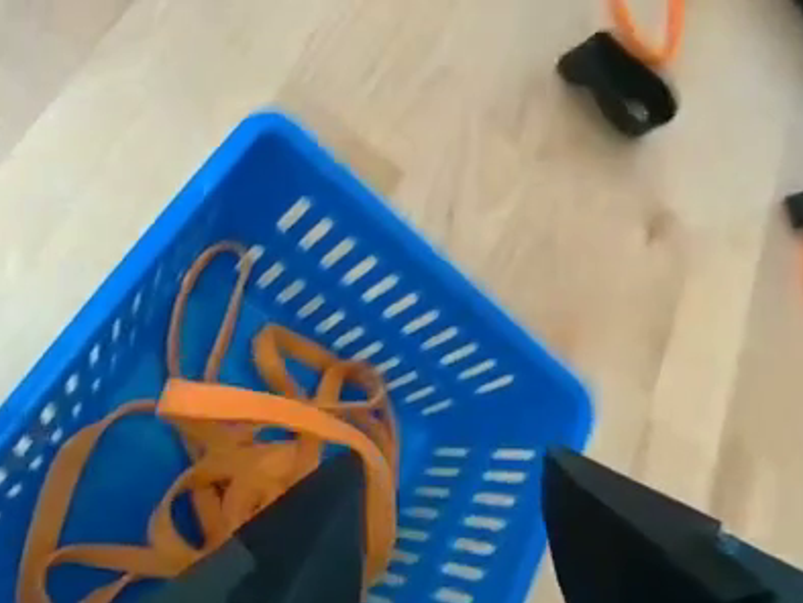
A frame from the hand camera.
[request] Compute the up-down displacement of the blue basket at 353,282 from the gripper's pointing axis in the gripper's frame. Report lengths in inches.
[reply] up 0.8 inches
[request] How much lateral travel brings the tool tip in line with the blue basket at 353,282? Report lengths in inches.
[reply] left 0.8 inches
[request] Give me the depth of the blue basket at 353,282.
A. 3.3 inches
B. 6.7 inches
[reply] B
